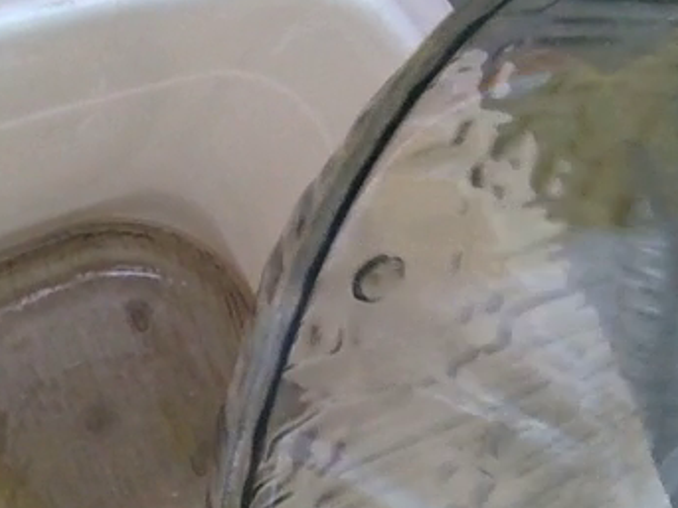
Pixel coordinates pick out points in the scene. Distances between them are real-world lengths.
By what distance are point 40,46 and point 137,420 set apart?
0.182 meters

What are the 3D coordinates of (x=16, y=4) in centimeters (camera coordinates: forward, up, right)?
(14.4, 4.7, -6.1)

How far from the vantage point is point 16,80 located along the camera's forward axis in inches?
6.38

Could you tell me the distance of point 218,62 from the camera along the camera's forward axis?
0.197 m

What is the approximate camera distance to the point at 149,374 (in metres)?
0.303

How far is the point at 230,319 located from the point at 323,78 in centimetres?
14.0

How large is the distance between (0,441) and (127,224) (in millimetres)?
96

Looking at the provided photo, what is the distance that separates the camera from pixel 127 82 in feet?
0.619

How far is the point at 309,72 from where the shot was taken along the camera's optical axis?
19.8 cm

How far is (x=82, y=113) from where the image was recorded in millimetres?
193

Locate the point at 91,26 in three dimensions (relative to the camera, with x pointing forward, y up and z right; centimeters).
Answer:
(15.6, 4.6, -5.0)

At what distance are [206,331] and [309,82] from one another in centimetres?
14.2

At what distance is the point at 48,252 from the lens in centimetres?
28.4

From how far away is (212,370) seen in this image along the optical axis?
312 millimetres

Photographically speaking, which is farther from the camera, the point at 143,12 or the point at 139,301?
the point at 139,301
